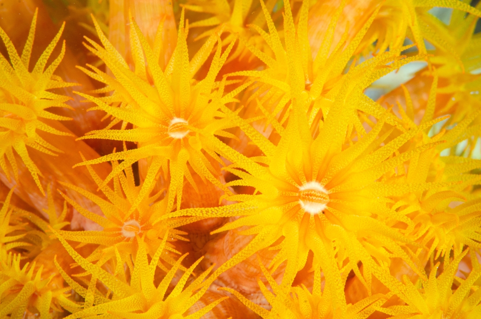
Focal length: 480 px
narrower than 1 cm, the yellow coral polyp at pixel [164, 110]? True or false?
False
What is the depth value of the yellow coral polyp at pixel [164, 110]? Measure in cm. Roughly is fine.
8 cm from the camera.
